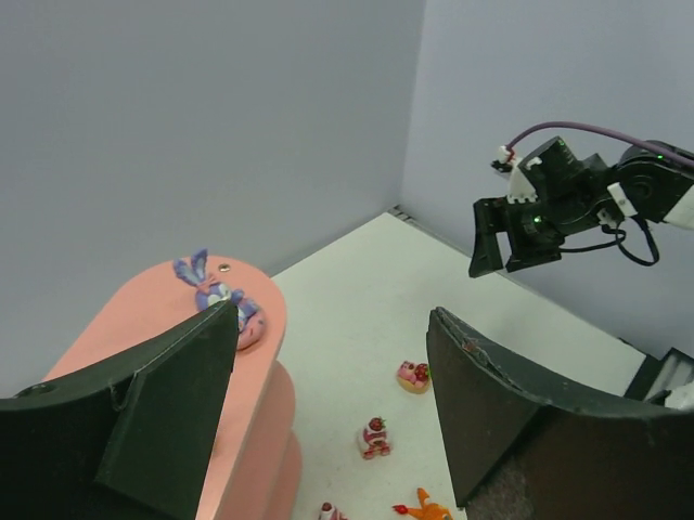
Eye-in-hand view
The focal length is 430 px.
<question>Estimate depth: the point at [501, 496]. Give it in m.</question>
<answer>0.08</answer>
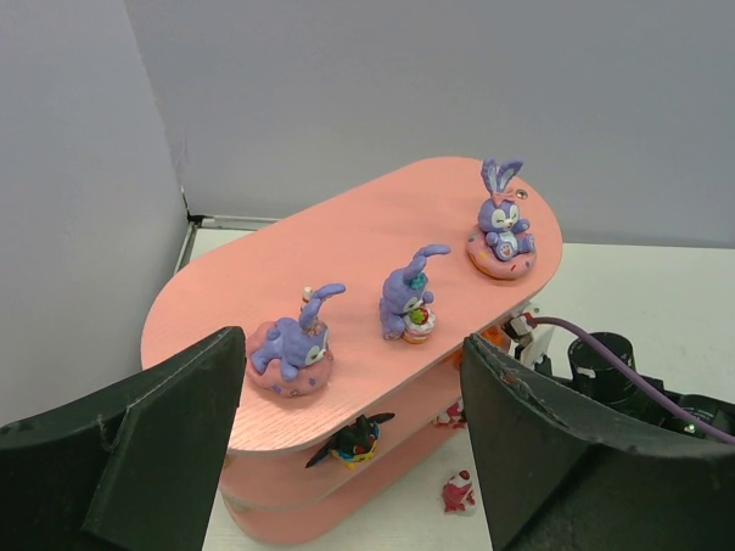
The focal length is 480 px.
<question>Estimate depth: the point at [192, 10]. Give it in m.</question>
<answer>0.64</answer>
